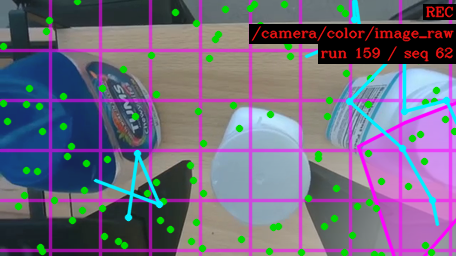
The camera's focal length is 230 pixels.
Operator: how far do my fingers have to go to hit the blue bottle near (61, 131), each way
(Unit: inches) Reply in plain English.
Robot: 3.0 in to the left, 0.9 in up and 0.4 in back from the fingertips.
